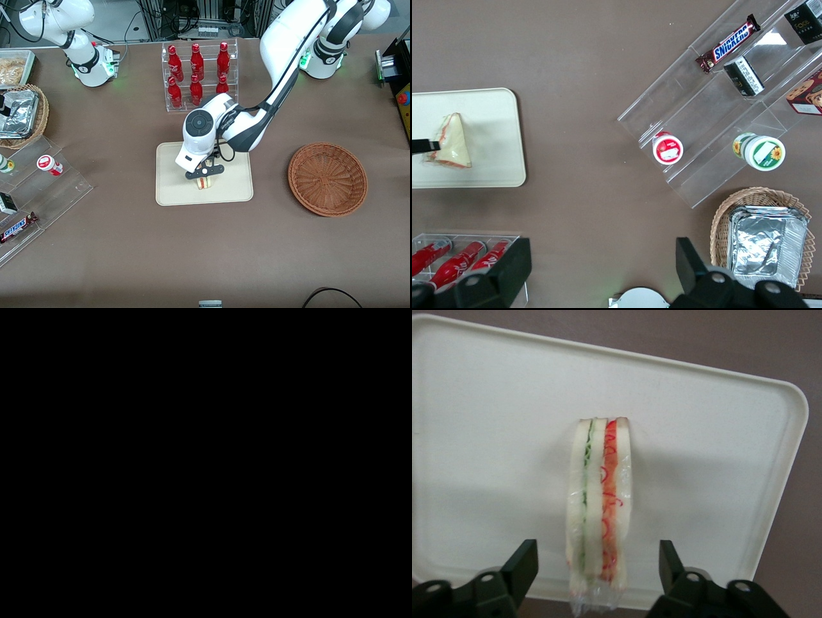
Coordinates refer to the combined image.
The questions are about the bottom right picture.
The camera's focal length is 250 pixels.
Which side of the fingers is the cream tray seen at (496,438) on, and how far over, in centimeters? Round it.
left by 11 centimeters
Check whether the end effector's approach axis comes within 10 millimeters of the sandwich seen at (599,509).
no
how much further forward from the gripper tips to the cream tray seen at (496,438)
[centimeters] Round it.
around 9 centimeters
